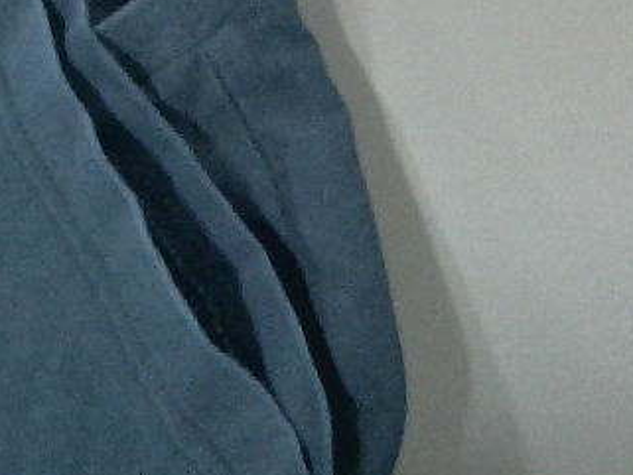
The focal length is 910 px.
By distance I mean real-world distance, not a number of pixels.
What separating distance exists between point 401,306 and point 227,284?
32 mm

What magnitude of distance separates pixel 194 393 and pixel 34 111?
67mm

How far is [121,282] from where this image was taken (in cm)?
17.6

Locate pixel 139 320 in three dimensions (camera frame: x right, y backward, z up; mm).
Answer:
(-34, -174, -16)

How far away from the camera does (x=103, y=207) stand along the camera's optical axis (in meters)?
0.177

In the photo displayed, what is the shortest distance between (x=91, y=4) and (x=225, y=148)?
0.046m

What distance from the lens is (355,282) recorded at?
16.2cm

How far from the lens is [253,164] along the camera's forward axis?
0.170 m

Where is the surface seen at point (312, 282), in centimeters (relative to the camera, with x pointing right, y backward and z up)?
(-0.1, -16.4, -0.8)

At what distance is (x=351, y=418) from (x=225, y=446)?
2.4cm

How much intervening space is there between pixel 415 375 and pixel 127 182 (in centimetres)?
6.6

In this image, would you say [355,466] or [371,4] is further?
[371,4]

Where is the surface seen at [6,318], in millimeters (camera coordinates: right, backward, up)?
(-63, -182, -17)

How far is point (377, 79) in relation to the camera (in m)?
0.176

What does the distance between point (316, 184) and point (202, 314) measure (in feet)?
0.106

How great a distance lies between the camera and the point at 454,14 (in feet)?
0.572

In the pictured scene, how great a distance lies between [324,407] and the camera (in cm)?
15.6

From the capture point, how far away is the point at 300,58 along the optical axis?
172 mm

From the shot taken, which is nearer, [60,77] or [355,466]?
[355,466]

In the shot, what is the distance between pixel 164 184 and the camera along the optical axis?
174mm
